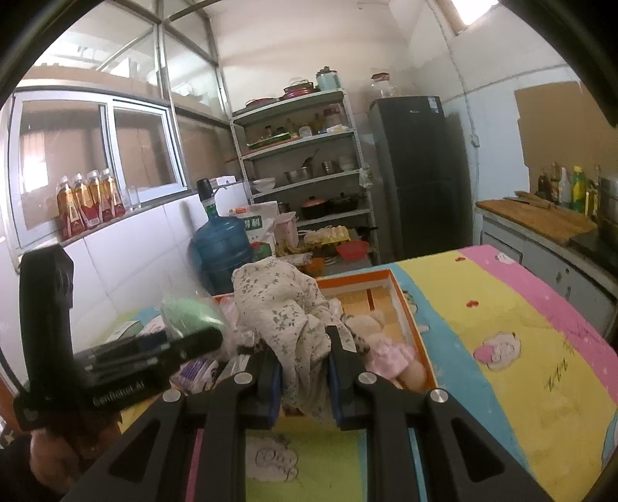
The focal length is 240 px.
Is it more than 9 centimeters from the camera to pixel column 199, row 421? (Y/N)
N.
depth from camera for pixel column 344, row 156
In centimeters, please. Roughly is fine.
202 centimeters.
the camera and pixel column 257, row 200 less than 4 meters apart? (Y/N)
Y.
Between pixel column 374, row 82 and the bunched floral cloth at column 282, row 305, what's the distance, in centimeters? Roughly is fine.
238 centimeters.
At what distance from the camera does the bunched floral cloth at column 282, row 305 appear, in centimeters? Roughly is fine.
11 centimeters.
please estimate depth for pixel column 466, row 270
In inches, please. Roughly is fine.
13 inches.
